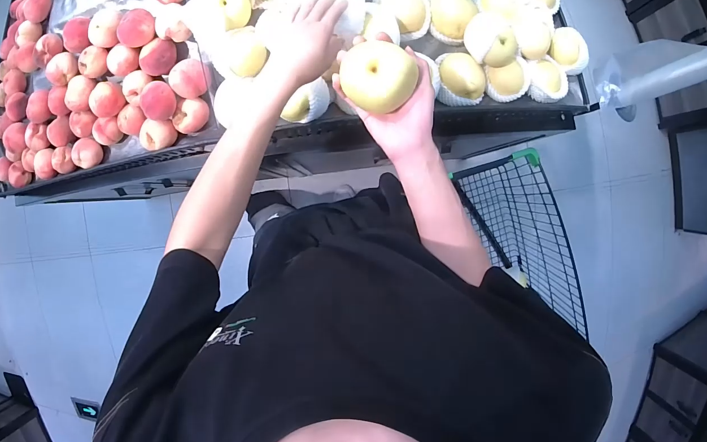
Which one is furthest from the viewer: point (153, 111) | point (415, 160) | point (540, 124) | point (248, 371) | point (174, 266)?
point (540, 124)

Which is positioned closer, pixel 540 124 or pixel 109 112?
pixel 109 112

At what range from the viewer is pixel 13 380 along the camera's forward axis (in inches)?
62.23

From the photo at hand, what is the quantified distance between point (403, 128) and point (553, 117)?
552 mm

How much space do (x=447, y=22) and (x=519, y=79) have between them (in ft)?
0.619

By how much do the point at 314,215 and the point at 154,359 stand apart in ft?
1.195

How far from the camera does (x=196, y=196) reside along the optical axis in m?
0.378

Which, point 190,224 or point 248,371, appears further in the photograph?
point 190,224

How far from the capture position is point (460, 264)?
0.437 meters

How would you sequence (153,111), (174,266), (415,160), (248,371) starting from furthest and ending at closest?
(153,111) > (415,160) > (174,266) > (248,371)

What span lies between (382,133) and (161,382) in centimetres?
35.5

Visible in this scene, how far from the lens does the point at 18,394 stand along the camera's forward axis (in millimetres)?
1596

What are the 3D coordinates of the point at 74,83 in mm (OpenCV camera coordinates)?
(-557, -284, 497)

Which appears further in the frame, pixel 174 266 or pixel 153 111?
pixel 153 111

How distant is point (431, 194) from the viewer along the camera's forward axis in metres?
0.426

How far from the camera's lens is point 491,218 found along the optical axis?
1195 millimetres

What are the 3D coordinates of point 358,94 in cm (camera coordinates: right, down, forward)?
(0.9, -13.8, 36.5)

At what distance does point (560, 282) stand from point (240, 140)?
3.390 feet

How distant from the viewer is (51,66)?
0.458 metres

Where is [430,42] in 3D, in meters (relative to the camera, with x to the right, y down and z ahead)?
(0.165, -0.345, 0.611)

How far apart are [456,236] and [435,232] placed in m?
0.029

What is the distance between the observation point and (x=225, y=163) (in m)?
0.381

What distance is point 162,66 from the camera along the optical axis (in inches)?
20.46
